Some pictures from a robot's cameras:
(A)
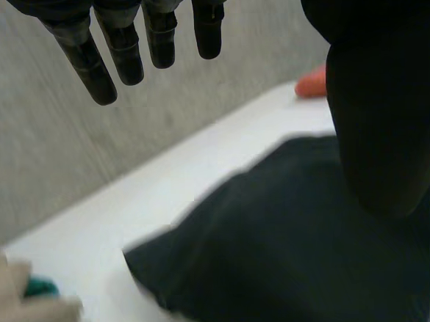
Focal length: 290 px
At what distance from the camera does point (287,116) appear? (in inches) 25.2
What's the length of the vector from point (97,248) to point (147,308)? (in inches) 7.0
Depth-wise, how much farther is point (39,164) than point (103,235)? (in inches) 6.6
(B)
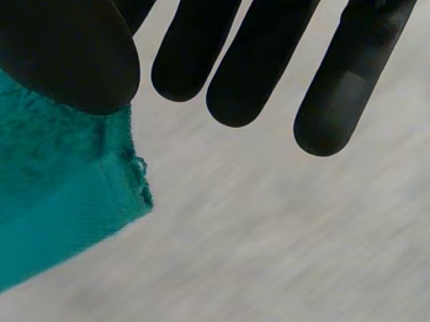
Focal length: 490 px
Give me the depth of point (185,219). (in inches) 21.2
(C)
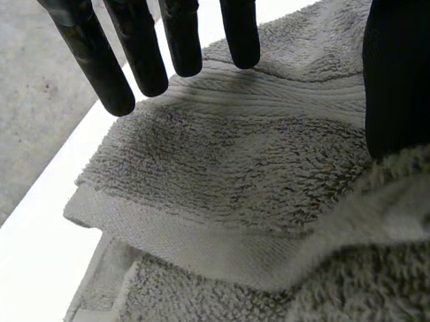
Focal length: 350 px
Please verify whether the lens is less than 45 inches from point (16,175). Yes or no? yes
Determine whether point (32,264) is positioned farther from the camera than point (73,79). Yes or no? no
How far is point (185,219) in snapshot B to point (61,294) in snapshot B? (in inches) 6.3
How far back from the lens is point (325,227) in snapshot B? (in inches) 21.8
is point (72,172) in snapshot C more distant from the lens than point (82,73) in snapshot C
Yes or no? no
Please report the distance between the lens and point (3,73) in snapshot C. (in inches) 22.6
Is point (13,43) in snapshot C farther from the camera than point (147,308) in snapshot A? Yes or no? yes
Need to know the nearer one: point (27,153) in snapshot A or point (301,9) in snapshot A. point (27,153) in snapshot A
